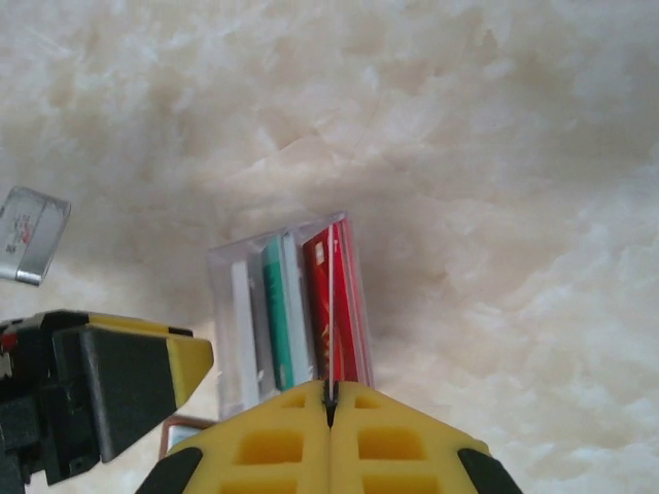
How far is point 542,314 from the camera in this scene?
0.219m

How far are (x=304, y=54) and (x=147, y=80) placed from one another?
0.492ft

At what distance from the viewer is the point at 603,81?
0.220m

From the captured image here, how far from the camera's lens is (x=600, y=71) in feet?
0.725

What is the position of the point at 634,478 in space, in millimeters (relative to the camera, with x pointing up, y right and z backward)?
(-111, 149, -196)

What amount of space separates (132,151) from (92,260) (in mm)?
100

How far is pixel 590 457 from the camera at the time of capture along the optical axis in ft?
0.667

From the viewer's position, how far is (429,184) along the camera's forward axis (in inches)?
9.79

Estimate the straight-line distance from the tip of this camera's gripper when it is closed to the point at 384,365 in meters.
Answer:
0.160

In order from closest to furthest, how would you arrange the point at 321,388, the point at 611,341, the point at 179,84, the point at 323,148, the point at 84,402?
the point at 321,388 < the point at 84,402 < the point at 611,341 < the point at 323,148 < the point at 179,84

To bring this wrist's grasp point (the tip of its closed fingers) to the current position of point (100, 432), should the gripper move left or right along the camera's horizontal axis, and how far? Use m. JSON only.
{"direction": "left", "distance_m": 0.103}

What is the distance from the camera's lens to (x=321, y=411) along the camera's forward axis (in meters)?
0.075

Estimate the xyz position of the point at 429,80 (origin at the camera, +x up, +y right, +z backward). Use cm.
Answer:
(10.8, 6.4, -25.6)

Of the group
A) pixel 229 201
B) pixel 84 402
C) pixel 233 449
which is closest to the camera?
pixel 233 449

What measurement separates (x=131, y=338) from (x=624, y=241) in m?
0.252

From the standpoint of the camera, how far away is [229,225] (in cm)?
30.0

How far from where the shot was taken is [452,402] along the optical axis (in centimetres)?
23.0

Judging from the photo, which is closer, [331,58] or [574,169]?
[574,169]

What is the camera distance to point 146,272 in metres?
0.324

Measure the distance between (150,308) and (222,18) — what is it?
0.788ft

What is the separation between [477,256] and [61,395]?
8.61 inches

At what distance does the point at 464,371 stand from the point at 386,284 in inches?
2.63

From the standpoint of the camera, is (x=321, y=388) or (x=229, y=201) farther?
(x=229, y=201)

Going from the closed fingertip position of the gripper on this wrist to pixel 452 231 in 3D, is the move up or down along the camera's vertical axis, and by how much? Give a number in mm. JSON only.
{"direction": "up", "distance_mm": 47}

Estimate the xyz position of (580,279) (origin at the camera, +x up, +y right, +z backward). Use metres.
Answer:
(-0.015, 0.133, -0.214)

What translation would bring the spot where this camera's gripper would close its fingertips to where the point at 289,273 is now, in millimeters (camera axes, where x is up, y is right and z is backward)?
(24, -21, -120)
